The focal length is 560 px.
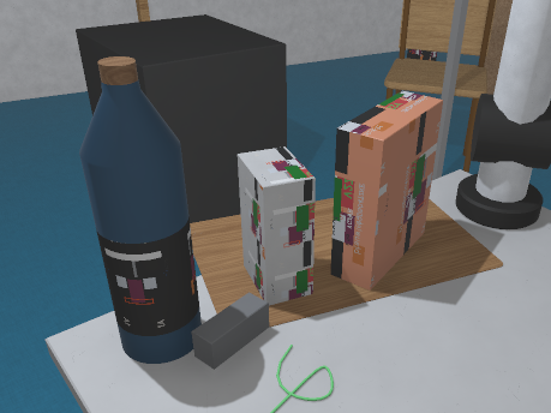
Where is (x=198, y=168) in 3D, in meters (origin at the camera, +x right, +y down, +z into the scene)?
(-0.275, -0.136, 2.092)

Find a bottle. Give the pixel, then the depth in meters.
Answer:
(141, 217), 0.524 meters

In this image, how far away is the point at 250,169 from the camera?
64.3cm

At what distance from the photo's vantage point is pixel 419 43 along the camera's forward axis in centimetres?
264.4

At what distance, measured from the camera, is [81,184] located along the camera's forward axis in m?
2.585

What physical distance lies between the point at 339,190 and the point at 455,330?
0.218 meters

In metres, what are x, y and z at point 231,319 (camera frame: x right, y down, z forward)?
(-0.047, 0.123, 0.612)

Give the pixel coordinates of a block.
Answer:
(231, 330)

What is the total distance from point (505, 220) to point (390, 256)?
220 mm

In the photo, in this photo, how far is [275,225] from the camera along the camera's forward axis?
0.636 metres

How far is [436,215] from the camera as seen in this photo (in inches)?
34.27

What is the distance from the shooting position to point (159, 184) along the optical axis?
51.7 cm

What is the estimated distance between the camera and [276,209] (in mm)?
626

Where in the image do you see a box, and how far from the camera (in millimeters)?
(382, 185), 639 millimeters

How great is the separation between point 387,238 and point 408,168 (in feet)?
0.303

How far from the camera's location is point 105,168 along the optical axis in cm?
50.1

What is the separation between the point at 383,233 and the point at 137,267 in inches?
11.80
